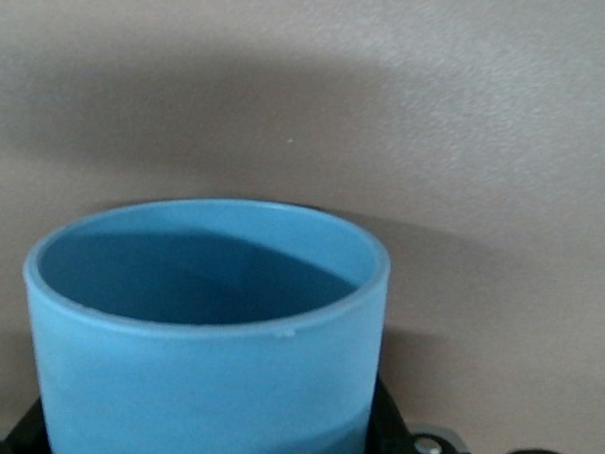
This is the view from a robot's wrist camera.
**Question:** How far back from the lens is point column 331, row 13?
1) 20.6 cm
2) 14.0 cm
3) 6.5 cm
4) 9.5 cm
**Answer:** 2

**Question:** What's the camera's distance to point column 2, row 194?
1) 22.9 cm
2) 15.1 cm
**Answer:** 2

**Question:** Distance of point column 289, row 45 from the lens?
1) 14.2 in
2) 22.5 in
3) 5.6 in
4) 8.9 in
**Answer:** 3

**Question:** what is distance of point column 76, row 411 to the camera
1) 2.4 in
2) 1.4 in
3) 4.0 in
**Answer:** 3

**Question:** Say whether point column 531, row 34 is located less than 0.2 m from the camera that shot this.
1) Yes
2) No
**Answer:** 1

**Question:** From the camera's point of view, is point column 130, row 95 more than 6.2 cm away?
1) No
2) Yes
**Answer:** 2

